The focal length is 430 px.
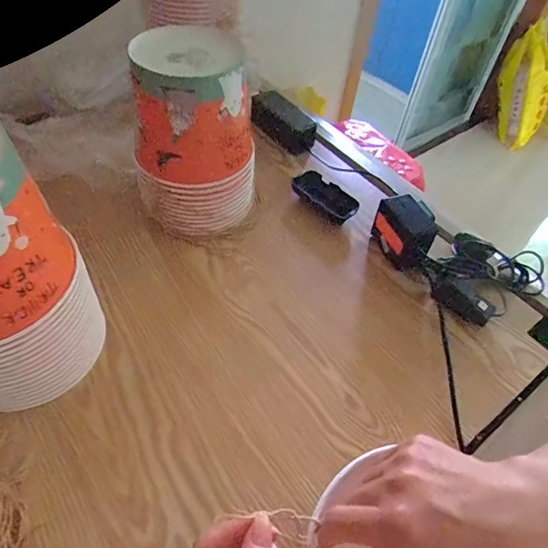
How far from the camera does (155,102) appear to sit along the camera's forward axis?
48.1 cm

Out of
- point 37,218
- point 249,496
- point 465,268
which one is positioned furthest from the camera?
point 465,268

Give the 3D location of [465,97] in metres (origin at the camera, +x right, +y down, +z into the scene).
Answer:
(1.003, -0.926, 2.259)

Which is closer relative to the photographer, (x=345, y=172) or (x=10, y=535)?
(x=10, y=535)

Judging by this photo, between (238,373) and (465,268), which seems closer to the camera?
(238,373)

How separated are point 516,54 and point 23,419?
8.622ft

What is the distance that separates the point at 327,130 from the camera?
83.8 centimetres

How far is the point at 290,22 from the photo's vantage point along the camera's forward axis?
150.4 centimetres

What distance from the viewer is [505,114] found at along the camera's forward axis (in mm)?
2286

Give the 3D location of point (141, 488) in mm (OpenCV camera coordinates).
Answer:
(-124, 201, 405)

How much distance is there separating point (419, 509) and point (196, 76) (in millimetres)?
447

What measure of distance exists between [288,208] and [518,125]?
6.730 feet

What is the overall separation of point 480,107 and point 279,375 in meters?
2.380

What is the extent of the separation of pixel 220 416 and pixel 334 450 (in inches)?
4.82

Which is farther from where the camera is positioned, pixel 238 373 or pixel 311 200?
pixel 311 200

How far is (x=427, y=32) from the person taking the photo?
1969 millimetres

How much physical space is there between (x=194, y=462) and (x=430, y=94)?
2.302 m

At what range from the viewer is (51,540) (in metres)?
0.367

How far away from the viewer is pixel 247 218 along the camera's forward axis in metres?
0.645

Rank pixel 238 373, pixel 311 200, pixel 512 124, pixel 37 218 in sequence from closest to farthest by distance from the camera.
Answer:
pixel 37 218, pixel 238 373, pixel 311 200, pixel 512 124

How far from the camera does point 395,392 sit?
487 mm

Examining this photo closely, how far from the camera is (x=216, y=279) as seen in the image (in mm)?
567

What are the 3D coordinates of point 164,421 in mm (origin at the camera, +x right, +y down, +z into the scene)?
(-113, 151, 444)
